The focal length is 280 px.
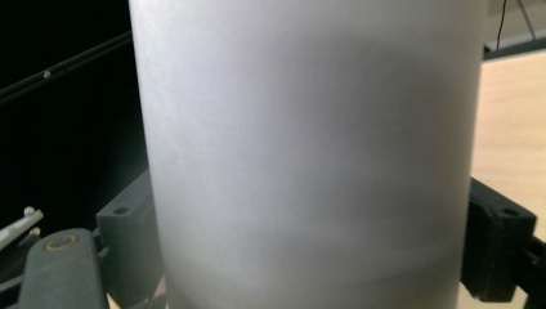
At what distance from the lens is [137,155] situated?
119.2 centimetres

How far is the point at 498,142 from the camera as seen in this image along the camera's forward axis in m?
0.270

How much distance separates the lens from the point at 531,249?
6.6cm

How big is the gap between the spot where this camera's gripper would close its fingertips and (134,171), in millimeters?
1232

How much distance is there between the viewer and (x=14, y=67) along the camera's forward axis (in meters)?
0.929

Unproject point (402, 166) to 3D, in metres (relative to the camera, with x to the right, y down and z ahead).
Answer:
(0.023, 0.002, 0.050)

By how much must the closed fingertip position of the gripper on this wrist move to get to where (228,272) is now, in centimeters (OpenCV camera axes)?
(-1.8, 1.7, -5.7)

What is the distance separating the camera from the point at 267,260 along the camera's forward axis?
0.053 m

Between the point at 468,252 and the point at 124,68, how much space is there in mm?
1313

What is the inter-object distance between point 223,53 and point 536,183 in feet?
0.917

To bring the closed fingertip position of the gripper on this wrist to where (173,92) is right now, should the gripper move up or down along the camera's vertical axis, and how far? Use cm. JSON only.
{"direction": "up", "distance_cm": 1.8}

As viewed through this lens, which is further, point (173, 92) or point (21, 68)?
point (21, 68)

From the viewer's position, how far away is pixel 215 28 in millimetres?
45

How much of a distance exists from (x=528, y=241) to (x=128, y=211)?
9.4cm

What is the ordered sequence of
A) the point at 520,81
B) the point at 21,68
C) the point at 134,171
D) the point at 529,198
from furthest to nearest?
1. the point at 134,171
2. the point at 21,68
3. the point at 520,81
4. the point at 529,198

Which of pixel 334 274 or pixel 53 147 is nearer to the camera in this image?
pixel 334 274

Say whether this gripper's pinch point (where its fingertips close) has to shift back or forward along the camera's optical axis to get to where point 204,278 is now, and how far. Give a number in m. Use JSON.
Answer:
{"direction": "back", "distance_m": 0.054}

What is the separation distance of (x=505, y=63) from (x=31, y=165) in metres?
1.305

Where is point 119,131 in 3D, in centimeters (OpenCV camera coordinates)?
(-62.8, -9.0, 114.1)

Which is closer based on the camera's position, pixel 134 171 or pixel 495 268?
pixel 495 268

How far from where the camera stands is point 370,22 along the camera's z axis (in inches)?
1.72

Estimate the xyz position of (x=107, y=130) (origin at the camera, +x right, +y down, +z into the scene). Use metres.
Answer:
(-0.660, -0.093, 1.114)

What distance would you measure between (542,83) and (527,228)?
0.353 m

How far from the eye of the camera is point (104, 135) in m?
1.110

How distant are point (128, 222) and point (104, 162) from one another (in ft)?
4.032

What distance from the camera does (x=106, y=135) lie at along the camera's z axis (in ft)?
3.650

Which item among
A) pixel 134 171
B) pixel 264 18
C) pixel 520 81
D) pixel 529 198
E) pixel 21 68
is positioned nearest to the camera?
pixel 264 18
